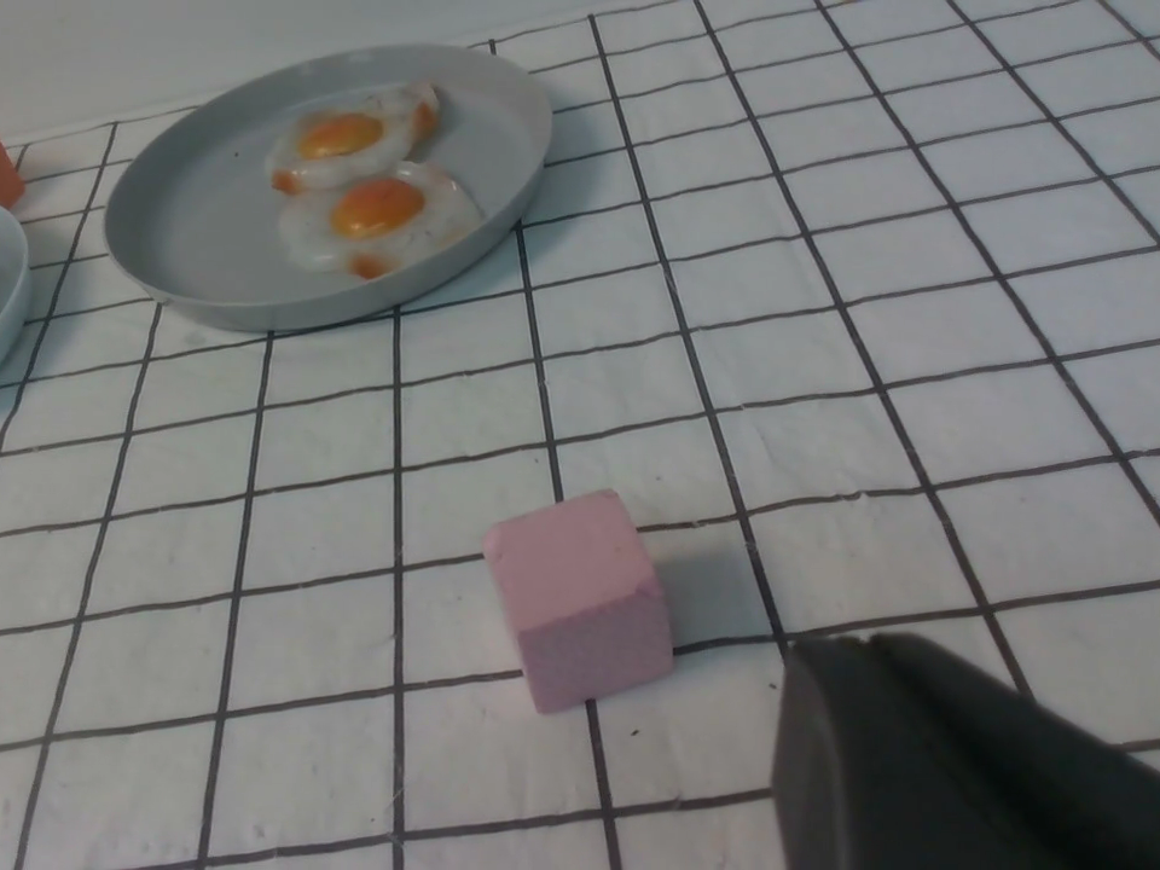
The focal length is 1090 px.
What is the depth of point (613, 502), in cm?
26.8
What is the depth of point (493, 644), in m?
0.29
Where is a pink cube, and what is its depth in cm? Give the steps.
Location: (585, 605)
Edges: (551, 507), (613, 693)
Apparent size = sqrt((613 - 551)^2 + (693 - 507)^2) = 196 px
Physical size: about 4.8 cm
Depth = focal length * physical size / apparent size = 1090 * 4.8 / 196 = 26.7 cm
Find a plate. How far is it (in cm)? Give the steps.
Location: (192, 209)
Edges: (114, 259), (550, 120)
Apparent size = sqrt((550 - 114)^2 + (259 - 120)^2) = 458 px
Physical size: about 18.3 cm
Depth = focal length * physical size / apparent size = 1090 * 18.3 / 458 = 43.6 cm
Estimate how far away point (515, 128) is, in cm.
45.6
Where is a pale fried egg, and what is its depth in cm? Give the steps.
Location: (365, 227)
Edges: (287, 252), (466, 194)
Apparent size = sqrt((466 - 287)^2 + (252 - 194)^2) = 188 px
Physical size: about 7.4 cm
Depth = focal length * physical size / apparent size = 1090 * 7.4 / 188 = 42.9 cm
